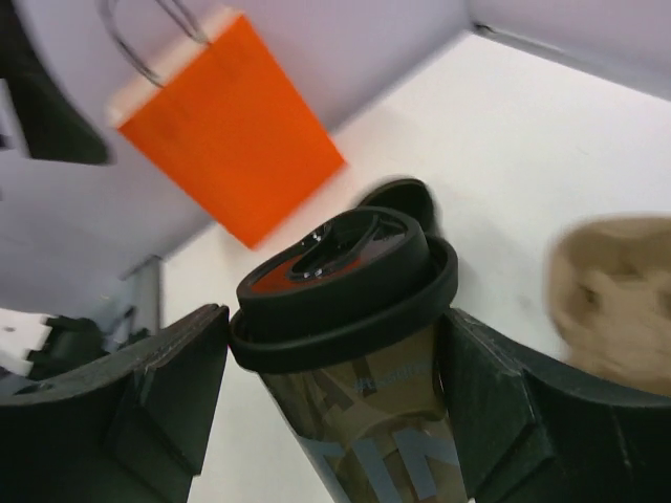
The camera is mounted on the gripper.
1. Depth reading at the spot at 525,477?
0.086 m.
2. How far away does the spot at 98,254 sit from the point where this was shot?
0.783 m.
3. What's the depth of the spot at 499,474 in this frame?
0.098 m.
